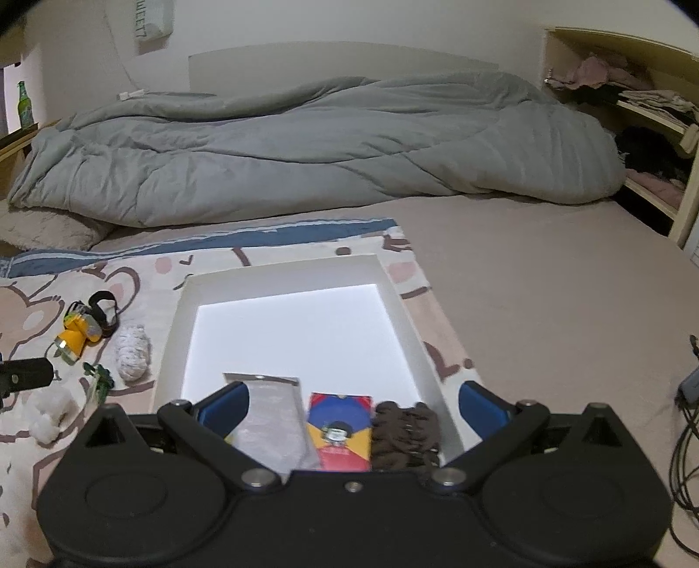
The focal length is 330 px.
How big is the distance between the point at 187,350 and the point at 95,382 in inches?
5.71

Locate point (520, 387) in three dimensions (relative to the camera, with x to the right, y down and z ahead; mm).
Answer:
(199, 102, 353)

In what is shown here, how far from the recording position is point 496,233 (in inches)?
24.83

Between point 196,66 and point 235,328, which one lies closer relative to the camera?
point 235,328

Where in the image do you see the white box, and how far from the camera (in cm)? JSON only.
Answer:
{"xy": [279, 273], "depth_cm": 44.8}

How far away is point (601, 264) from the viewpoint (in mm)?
558

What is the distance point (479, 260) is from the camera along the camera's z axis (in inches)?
21.72

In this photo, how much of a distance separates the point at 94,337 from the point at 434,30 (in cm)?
136.8

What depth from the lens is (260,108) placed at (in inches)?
32.05

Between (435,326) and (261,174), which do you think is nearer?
(435,326)

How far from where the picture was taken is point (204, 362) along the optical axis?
0.365m

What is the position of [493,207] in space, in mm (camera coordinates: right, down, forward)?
(333, -236, 725)

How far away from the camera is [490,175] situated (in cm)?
71.7

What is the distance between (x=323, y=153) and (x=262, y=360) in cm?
49.4

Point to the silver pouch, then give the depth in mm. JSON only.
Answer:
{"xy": [270, 420], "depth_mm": 275}

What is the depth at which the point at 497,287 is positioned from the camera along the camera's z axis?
49.7 centimetres

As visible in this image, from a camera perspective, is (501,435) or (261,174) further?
(261,174)

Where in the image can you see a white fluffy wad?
(47, 413)

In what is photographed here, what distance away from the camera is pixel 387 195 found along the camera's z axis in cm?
72.0

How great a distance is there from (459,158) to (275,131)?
1.451 ft
